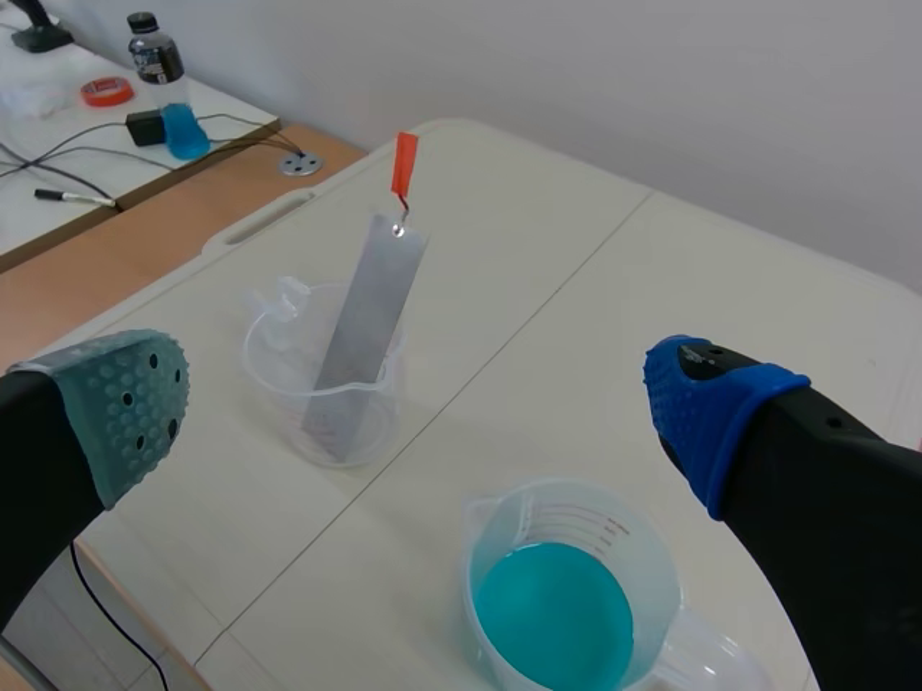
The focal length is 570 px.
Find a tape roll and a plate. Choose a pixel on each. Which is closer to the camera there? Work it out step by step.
Tape roll: pixel (103, 91), depth ≈ 111.0 cm
Plate: pixel (362, 326), depth ≈ 34.1 cm
Compare the depths: 34.1 < 111.0
Answer: plate
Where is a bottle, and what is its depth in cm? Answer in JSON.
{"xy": [160, 94], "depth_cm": 90.7}
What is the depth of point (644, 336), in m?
0.442
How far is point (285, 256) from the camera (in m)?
0.494
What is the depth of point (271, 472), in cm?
35.8
